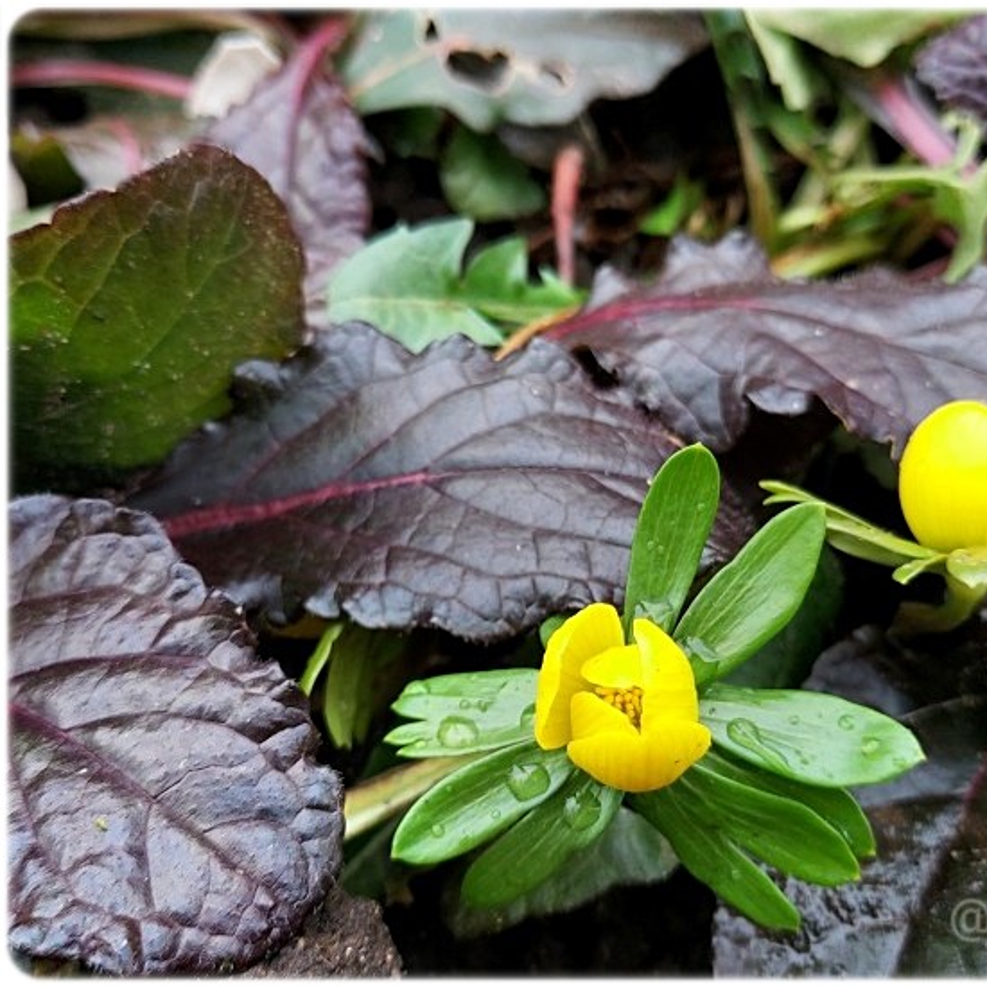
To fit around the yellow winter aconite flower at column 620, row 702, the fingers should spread 18 millimeters.
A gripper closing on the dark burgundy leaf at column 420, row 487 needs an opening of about 29 millimeters.
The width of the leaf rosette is 49 millimeters.
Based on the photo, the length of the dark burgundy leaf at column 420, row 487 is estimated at 65 millimeters.
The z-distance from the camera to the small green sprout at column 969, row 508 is 193 millimeters.
